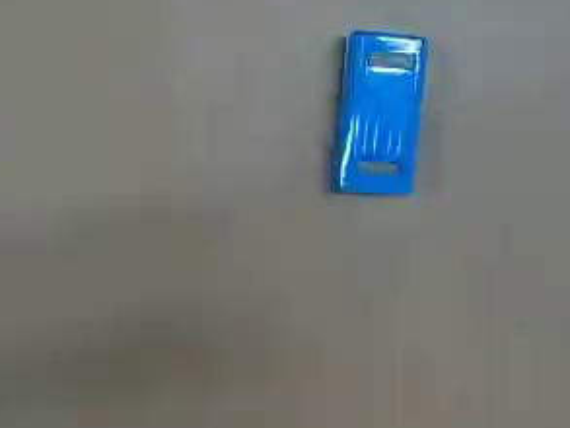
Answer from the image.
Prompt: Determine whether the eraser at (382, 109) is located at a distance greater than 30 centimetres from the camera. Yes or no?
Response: yes

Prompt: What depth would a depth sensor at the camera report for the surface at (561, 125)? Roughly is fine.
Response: about 55 centimetres

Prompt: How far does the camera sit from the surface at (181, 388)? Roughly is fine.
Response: about 57 centimetres

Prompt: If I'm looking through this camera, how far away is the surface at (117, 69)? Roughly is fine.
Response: about 53 centimetres

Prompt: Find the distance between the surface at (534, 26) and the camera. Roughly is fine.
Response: about 54 centimetres

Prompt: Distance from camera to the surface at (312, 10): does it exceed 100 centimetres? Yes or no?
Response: no

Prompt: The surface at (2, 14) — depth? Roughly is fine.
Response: about 53 centimetres

